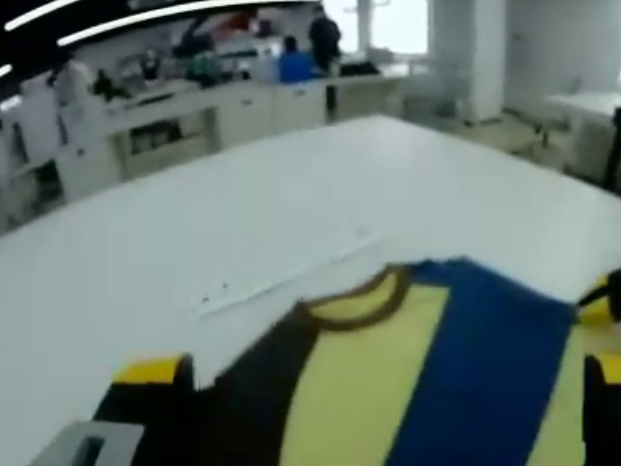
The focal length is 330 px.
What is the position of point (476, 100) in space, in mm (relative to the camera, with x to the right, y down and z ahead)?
(2095, -1743, 3697)

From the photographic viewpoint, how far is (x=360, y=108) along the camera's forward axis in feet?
9.969

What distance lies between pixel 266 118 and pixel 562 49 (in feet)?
13.293

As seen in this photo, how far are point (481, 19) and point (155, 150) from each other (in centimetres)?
456.8

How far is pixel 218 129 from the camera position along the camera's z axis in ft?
7.060

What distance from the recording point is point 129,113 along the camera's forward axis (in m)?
2.140

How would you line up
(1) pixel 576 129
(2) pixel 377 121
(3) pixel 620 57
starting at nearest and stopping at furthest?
(2) pixel 377 121, (1) pixel 576 129, (3) pixel 620 57

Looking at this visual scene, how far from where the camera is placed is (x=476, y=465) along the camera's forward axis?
6.82 inches

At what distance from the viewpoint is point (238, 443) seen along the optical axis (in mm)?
223

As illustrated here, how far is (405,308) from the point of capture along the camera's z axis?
1.078ft

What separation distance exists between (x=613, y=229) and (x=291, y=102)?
2.185 m

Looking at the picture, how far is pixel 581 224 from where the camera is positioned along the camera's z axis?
15.89 inches

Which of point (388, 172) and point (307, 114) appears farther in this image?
point (307, 114)

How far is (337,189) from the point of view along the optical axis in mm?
597

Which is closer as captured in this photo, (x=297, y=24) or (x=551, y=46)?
(x=551, y=46)

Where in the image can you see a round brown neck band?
[358,297]

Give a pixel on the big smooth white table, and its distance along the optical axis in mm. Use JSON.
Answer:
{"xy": [233, 227], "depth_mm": 523}

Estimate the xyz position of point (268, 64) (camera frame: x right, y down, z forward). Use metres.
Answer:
(-0.411, -1.378, 2.524)

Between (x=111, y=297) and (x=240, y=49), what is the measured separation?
564.1 centimetres
